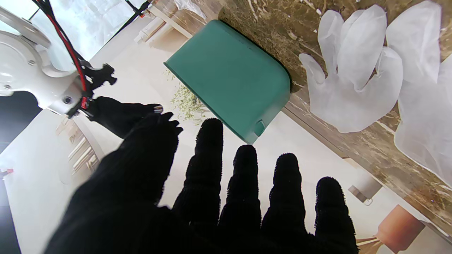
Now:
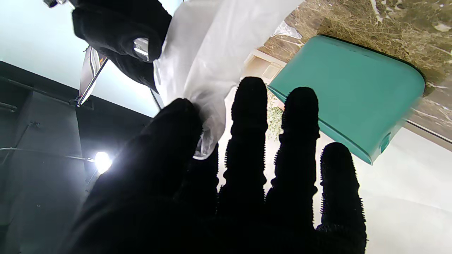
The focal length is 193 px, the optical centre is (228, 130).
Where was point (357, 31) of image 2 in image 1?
[244, 24]
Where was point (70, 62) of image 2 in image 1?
out of view
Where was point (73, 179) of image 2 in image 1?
out of view
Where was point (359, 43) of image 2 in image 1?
[247, 36]
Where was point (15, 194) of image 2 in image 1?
out of view
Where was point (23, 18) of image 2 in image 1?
out of view
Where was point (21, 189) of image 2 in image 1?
out of view
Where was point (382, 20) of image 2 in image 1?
[257, 18]
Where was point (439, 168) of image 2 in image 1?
[304, 148]
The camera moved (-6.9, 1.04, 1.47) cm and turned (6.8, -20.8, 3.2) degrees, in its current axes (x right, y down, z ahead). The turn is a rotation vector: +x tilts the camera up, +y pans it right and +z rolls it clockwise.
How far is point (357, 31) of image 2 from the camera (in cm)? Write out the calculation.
Match in image 1: (244, 24)
Lens distortion: small
Corrected for the turn = (244, 24) rotated by (-6.8, 20.8, -3.2) degrees = (311, 41)
Parallax in x = 311 - 357 = -46 px
Pixels from centre = 311 - 228 = 83 px
Depth = (focal length * move right - pixels from centre * move ahead) / parallax = (193 * (-6.9) - 83 * 1.47) / (-46) = (-1331.7 - 122.01) / (-46) = -1453.71 / (-46) = 31.6 cm
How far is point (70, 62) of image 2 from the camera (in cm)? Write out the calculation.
Match in image 1: out of view, so can't triangulate
Estimated depth: about 240.2 cm
